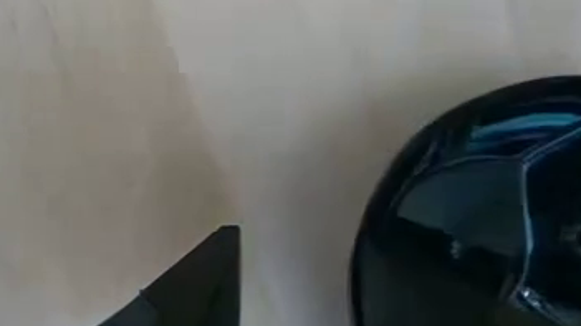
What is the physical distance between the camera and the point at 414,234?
0.109 meters

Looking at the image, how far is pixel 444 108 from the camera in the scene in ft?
0.442

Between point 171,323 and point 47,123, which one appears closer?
point 171,323

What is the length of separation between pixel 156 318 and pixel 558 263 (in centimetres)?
9.7

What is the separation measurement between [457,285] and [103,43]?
76 millimetres

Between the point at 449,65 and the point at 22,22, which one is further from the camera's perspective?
the point at 449,65

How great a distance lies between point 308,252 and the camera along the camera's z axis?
124 millimetres

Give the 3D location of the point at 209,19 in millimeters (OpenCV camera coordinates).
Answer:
(-17, -30, 109)

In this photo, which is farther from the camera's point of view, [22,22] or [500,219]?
[500,219]

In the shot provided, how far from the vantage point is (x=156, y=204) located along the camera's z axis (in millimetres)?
109

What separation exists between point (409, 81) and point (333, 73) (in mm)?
21

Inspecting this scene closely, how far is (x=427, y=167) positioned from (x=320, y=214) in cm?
2.7

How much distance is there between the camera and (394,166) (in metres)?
0.112

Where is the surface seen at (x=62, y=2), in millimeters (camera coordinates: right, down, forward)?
(-43, -30, 98)

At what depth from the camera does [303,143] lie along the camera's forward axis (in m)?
0.121

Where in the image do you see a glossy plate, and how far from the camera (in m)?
(523,258), 0.120 m

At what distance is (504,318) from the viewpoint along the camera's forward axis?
2.77 inches

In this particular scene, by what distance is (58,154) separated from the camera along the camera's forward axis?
100mm
